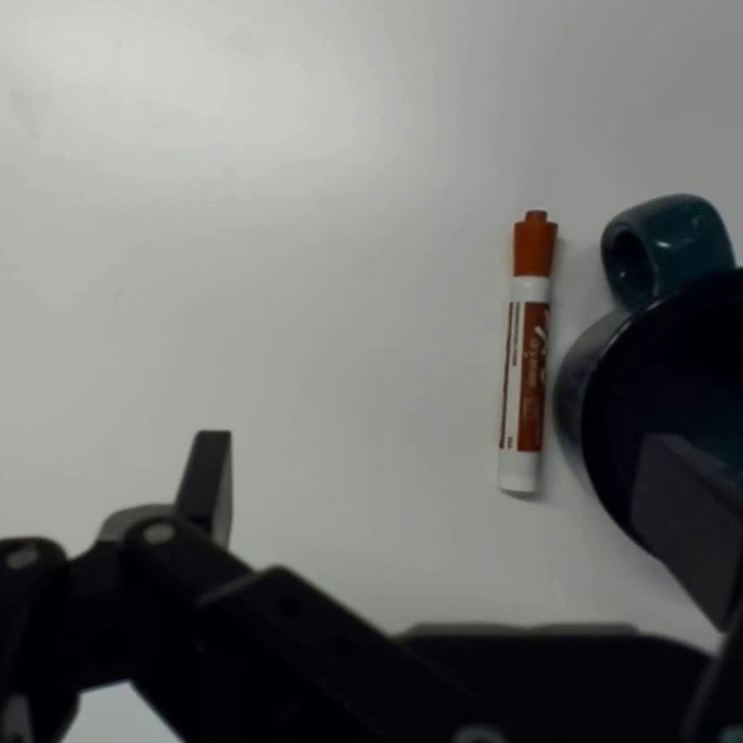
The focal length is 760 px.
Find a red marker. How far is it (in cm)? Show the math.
Position in the image: (526, 372)
Opposite edges: (517, 495), (536, 210)
Apparent size = sqrt((536 - 517)**2 + (495 - 210)**2) = 286 px
True size ~ 12.4 cm
Depth = focal length * true size / apparent size = 760 * 12.4 / 286 = 33.0 cm
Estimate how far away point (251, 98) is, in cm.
35.3
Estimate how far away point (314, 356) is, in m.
0.352
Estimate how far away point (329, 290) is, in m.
0.350
